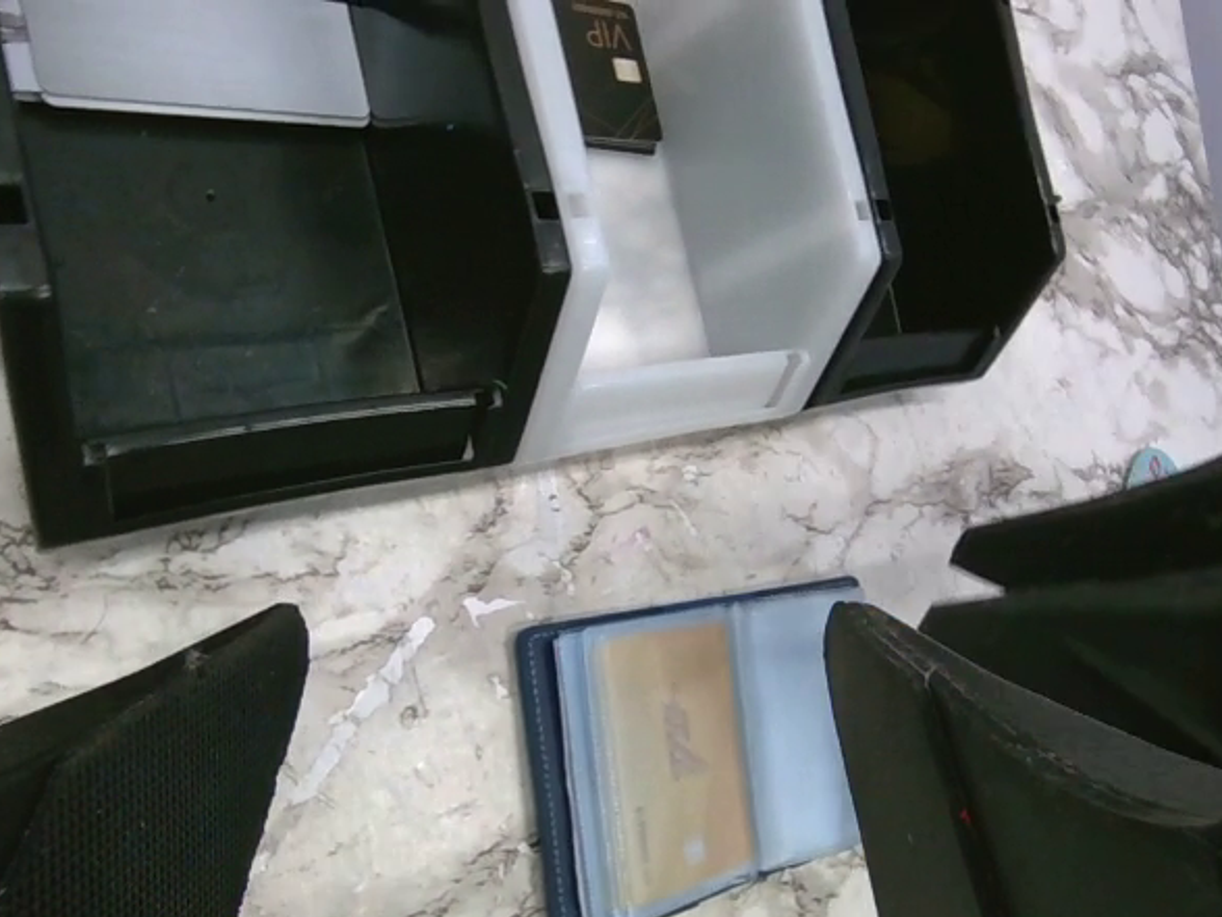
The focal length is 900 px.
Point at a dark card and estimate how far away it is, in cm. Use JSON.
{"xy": [609, 105], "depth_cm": 32.7}
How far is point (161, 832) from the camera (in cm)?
9.9
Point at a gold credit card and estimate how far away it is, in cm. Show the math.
Pixel: (670, 722)
Edges: (658, 633), (688, 889)
Apparent size = √((688 - 658)² + (889 - 633)²) = 258 px
Physical size ≈ 8.6 cm
Distance from the camera = focal length · physical size / apparent size = 900 · 8.6 / 258 = 30.0 cm
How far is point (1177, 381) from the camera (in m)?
0.578
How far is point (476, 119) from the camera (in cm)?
22.5
